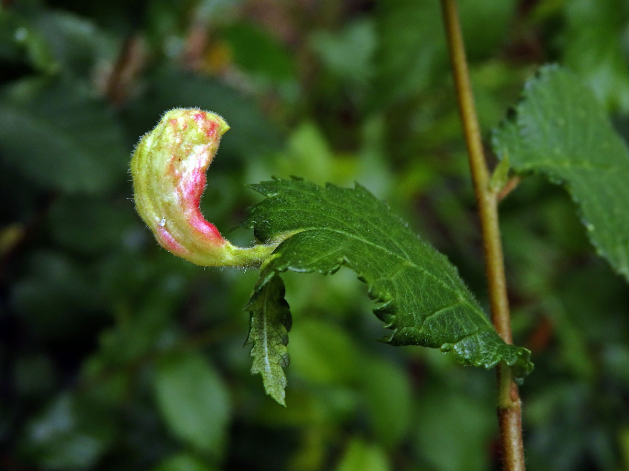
Q: How much is the width of the red pigmented gall tissue? Use inches.
A: I'd say 0.3 inches.
